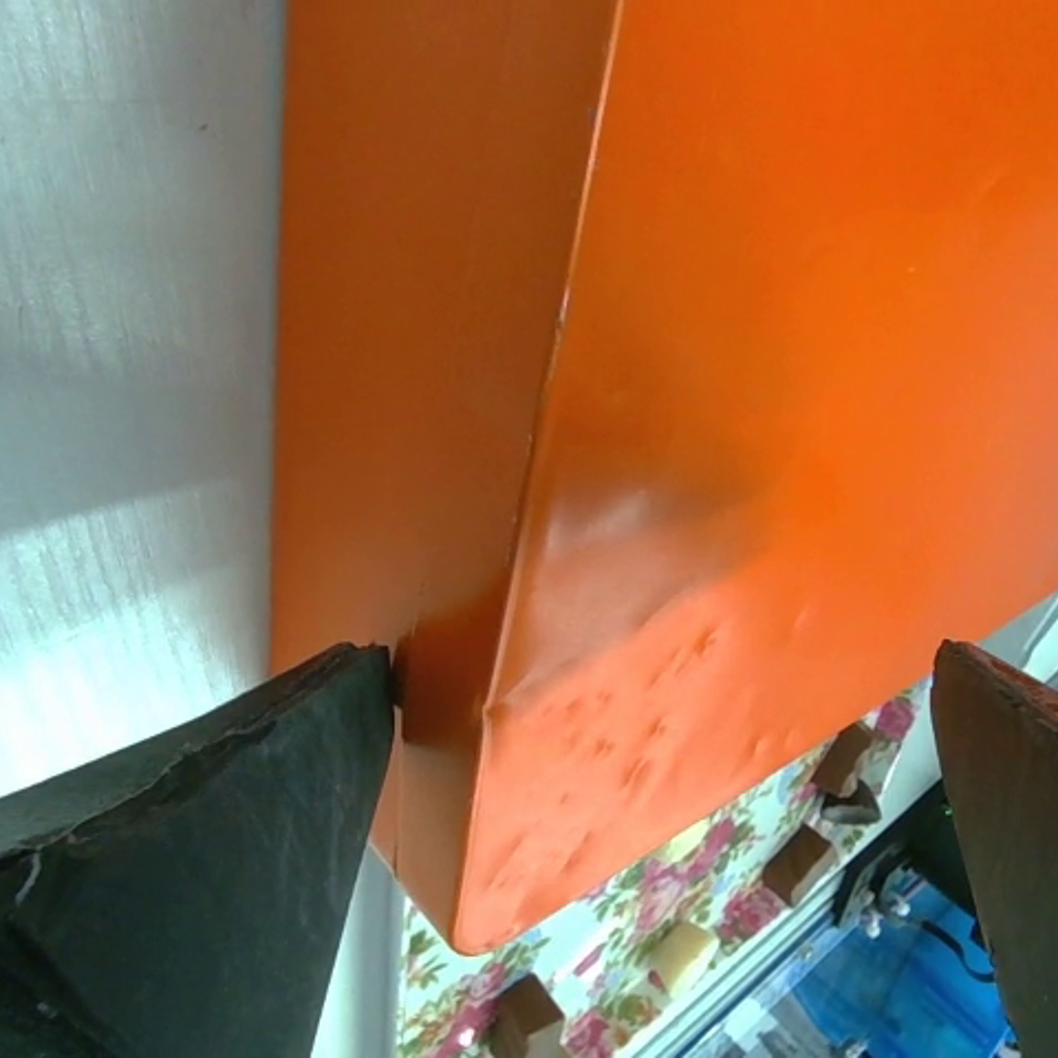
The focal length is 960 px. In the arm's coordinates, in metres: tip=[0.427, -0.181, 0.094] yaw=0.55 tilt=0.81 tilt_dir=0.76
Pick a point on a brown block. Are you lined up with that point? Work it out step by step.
Brown block: at (801, 865)
Going straight down, the gripper lands at: (626, 632)
Error right in the picture: about 0.150 m
Error up in the picture: about -0.316 m
Picture right, in the arm's axes = (cos(yaw), sin(yaw)) = (cos(0.55), sin(0.55)) = (0.853, 0.523)
Picture up, in the arm's axes = (-sin(yaw), cos(yaw)) = (-0.523, 0.853)
Move = error right * picture right + error up * picture up = 0.150 * (0.853, 0.523) + (-0.316) * (-0.523, 0.853) = (0.293, -0.191) m
Target = tip + move = (0.427, -0.181) + (0.293, -0.191) = (0.720, -0.372) m
Length of the move = sqrt(0.293^2 + (-0.191)^2) = 0.350 m
Lined up (within 0.02 m)? 0.350 >= 0.02, so no
